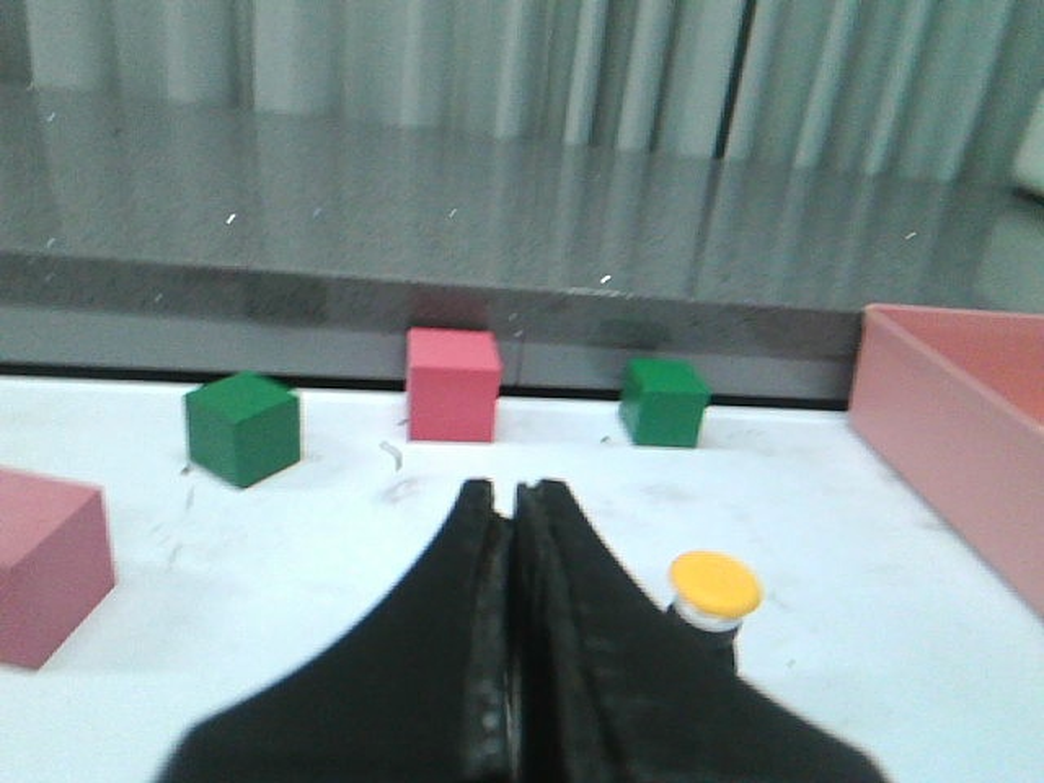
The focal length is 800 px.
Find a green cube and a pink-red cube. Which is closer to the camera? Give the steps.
Green cube: pixel (240, 416), depth ≈ 45.5 cm
Pink-red cube: pixel (454, 367), depth ≈ 52.1 cm
Comparison: 45.5 < 52.1
Closer to the camera: green cube
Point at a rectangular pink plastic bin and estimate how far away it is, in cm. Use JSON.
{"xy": [948, 395], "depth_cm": 52.0}
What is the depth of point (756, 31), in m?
1.159
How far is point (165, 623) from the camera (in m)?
0.374
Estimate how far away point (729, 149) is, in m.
1.228
